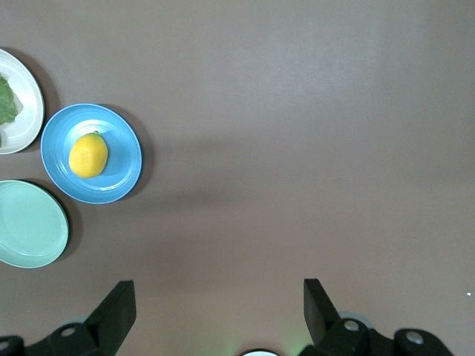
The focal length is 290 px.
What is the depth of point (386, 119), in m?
0.543
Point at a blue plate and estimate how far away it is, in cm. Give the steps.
Pixel: (76, 120)
Edge pixels: (41, 153), (141, 153)
Apparent size = 141 - 41 = 100 px
True size ≈ 20.0 cm
Depth = focal length * true size / apparent size = 290 * 20.0 / 100 = 58.0 cm
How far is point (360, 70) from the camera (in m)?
0.523
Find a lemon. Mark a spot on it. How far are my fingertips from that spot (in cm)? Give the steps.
Where the fingertips would meet: pixel (220, 283), depth ≈ 16.4 cm
Lemon: pixel (87, 155), depth ≈ 51.9 cm
Ahead = object depth - fingertip depth = 51.9 - 16.4 = 35.5 cm
Right of the fingertips ≈ -26.4 cm
Down from the fingertips ≈ -10.3 cm
Distance = sqrt(ahead^2 + right^2 + down^2) = sqrt(35.5^2 + (-26.4)^2 + (-10.3)^2) = 45.4 cm
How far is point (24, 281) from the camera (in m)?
0.658
